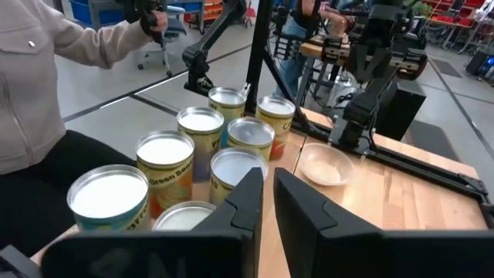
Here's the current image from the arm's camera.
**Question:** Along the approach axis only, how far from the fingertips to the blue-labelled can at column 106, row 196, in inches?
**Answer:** 3.8in

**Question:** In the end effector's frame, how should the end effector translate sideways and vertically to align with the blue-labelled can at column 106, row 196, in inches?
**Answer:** left by 5.4in, down by 2.9in

